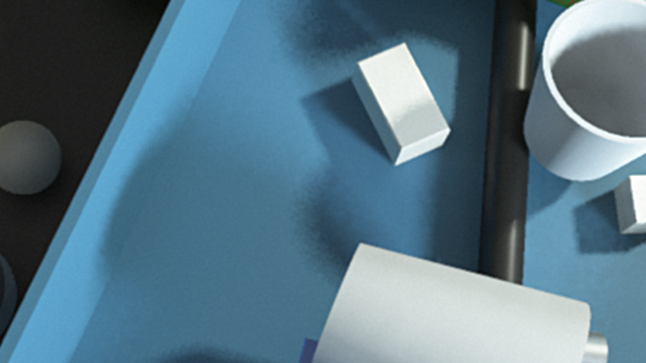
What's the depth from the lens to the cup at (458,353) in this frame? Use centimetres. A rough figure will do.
about 45 cm
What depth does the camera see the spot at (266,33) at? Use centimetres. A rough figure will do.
about 61 cm
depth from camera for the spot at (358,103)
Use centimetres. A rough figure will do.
about 61 cm
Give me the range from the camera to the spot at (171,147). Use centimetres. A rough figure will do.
about 59 cm
